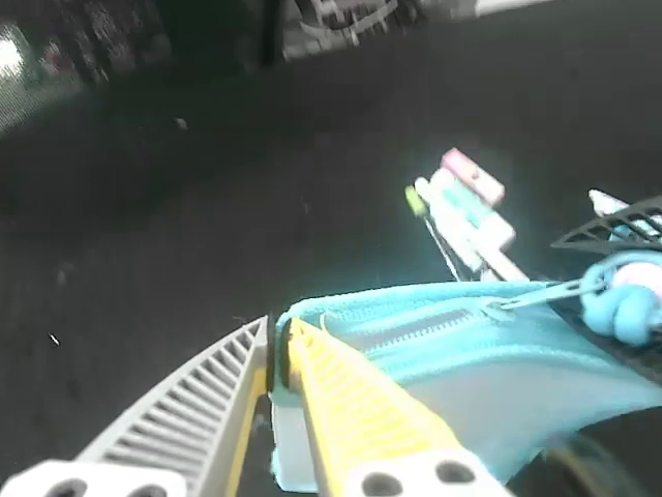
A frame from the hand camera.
When you look at this photo, can you tell me which of the two, the point at (425, 427) or the point at (322, 366), is positioned farther away from the camera that took it?
the point at (322, 366)
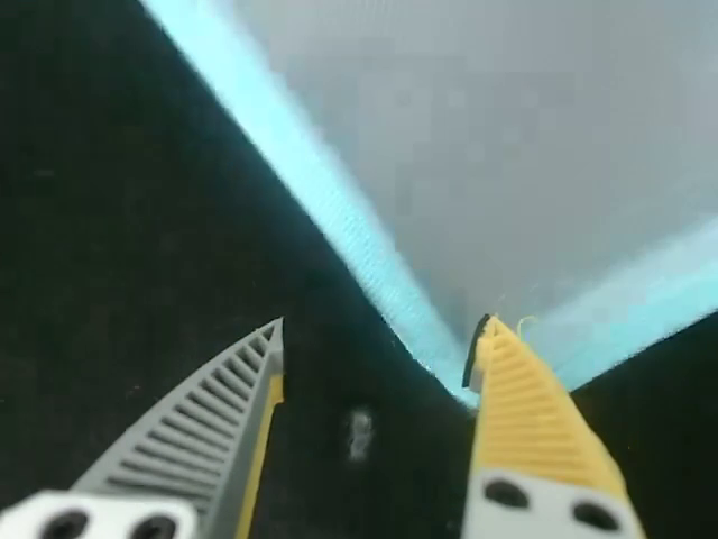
When you look at this photo, can you tell me which of the two, the point at (367, 170) or the point at (171, 502), is positioned farther away from the camera that took it?
the point at (367, 170)
